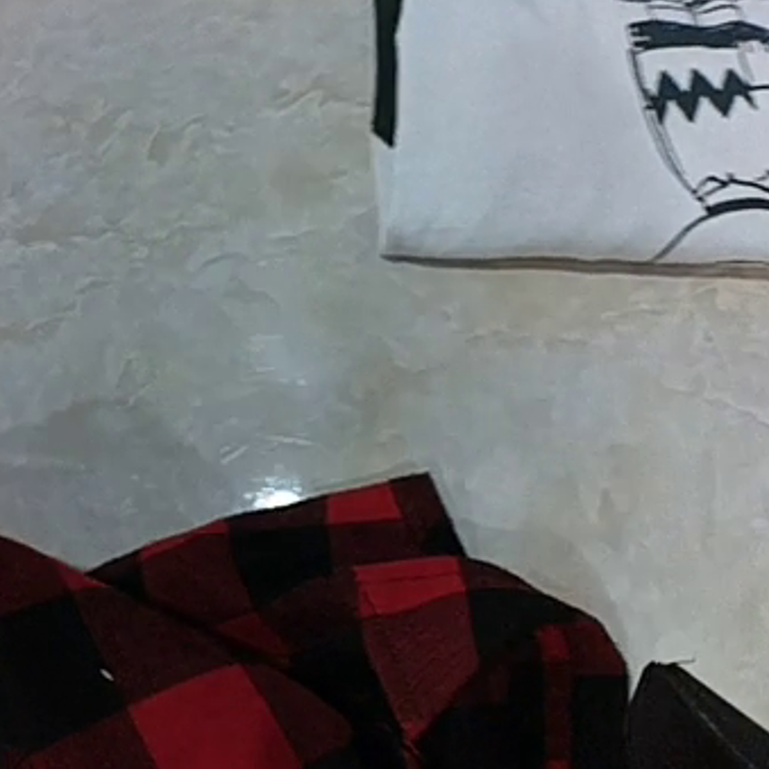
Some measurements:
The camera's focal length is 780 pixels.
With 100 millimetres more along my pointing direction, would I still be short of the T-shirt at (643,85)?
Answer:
Yes
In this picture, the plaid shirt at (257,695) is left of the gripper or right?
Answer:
Left
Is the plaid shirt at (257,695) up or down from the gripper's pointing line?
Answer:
Down
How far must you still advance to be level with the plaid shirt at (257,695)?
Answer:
84 millimetres
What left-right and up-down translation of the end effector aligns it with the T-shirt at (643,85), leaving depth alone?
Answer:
Right 145 millimetres, then up 57 millimetres
